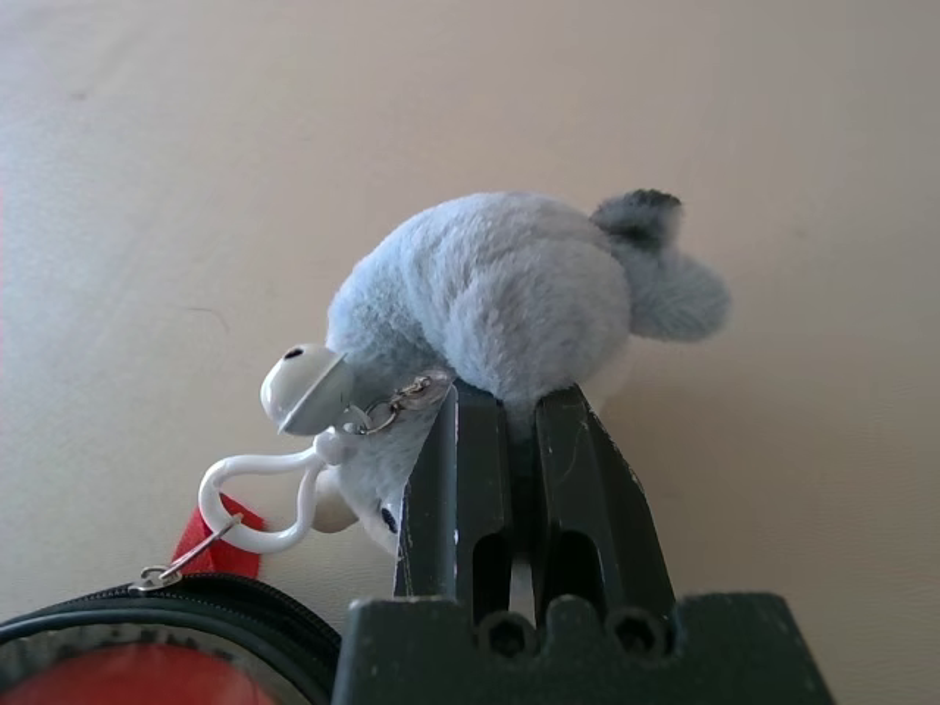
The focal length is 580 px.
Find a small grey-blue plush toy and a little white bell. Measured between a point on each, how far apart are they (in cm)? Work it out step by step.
Small grey-blue plush toy: pixel (514, 293), depth ≈ 11.6 cm
Little white bell: pixel (309, 388), depth ≈ 12.7 cm
Offset in the image plane ≈ 4.8 cm
Depth offset = 12.7 - 11.6 = 1.1 cm
Straight-line distance = sqrt(offset in the image plane^2 + depth offset^2) = sqrt(4.8^2 + 1.1^2) = 4.9 cm
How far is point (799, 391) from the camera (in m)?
0.15
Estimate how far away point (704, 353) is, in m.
0.16
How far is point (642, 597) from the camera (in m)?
0.07
